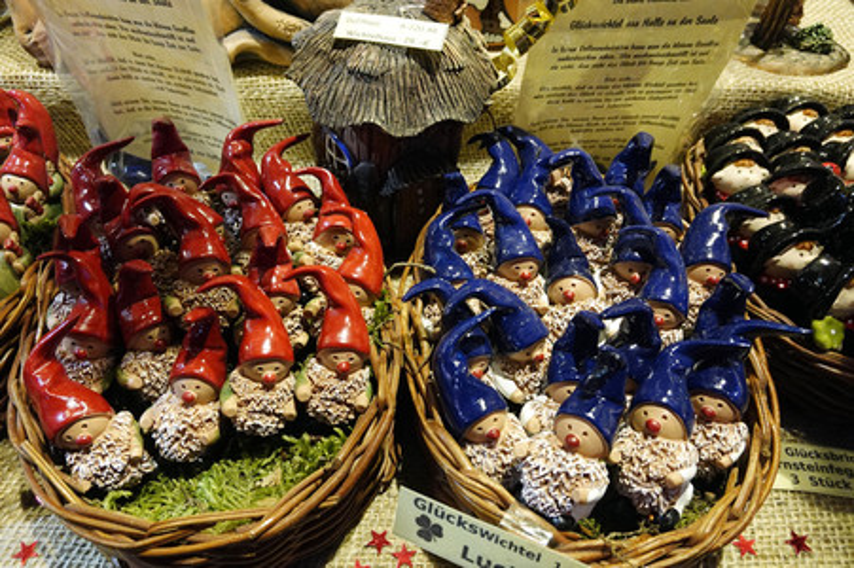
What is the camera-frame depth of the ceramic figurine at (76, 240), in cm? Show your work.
Opposite edges: (67, 213), (58, 323)
Real span parallel to the image plane ≈ 6.8 cm
Span in the image = √((67 − 58)² + (323 − 213)²) = 110 px
Focal length ≈ 570 px
Depth = focal length × real span / span in the image = 570 × 6.8 / 110 = 35.2 cm
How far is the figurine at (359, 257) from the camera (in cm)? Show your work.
Opposite edges: (356, 208), (363, 306)
Real span parallel to the image plane ≈ 5.9 cm
Span in the image = √((363 − 356)² + (306 − 208)²) = 98 px
Depth = focal length × real span / span in the image = 570 × 5.9 / 98 = 34.3 cm
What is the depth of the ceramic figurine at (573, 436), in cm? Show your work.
Opposite edges: (627, 366), (524, 504)
Real span parallel to the image plane ≈ 8.0 cm
Span in the image = √((627 − 524)² + (504 − 366)²) = 172 px
Depth = focal length × real span / span in the image = 570 × 8.0 / 172 = 26.5 cm
